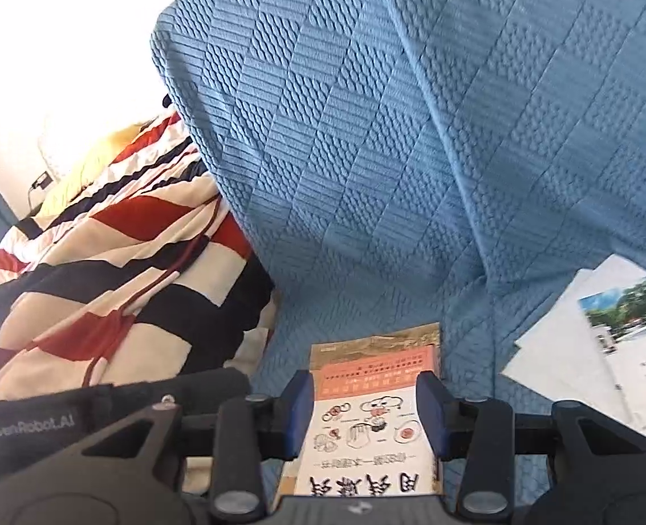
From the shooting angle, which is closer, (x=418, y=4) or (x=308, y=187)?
(x=418, y=4)

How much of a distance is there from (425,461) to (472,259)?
253mm

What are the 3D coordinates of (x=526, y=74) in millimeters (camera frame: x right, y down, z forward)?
(184, -178, 331)

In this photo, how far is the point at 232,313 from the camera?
2.109 feet

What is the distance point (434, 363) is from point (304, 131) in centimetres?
31.0

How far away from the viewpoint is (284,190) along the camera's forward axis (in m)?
0.55

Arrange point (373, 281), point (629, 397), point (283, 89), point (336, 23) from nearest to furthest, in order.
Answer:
point (629, 397), point (336, 23), point (283, 89), point (373, 281)

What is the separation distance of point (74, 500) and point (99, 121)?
7.028 feet

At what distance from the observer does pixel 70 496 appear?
50mm

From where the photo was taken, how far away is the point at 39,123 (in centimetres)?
188.1

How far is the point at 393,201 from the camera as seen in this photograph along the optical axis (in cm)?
49.4

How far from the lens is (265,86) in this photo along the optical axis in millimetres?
473

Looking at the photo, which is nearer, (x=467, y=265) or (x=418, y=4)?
(x=418, y=4)

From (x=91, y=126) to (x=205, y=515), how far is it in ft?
7.24

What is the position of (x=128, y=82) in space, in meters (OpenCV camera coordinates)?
(-0.873, -0.798, 1.603)

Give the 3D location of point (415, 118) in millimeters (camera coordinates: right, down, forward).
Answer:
(95, -153, 417)

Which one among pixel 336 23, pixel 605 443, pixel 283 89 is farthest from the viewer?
pixel 283 89

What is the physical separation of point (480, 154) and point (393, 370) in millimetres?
256

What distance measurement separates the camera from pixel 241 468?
6.3 cm

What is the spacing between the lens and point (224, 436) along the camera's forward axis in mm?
73

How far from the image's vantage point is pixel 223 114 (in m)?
0.53

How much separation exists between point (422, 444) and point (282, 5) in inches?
18.86

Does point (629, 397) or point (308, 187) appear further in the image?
point (308, 187)
